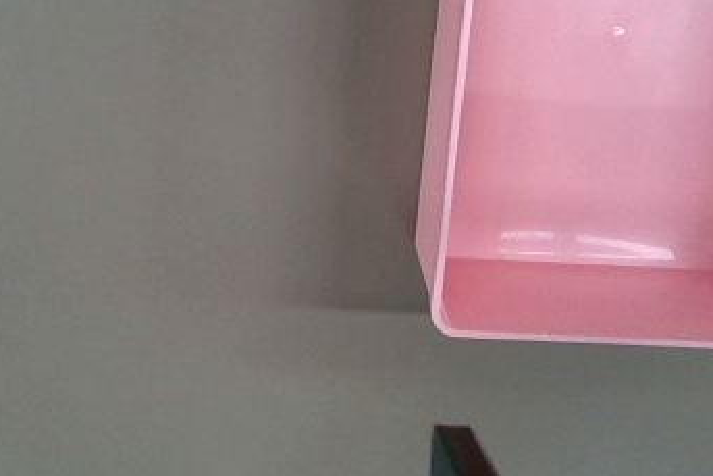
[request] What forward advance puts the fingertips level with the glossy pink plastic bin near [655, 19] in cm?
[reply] 34.8
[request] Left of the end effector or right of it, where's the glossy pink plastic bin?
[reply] right
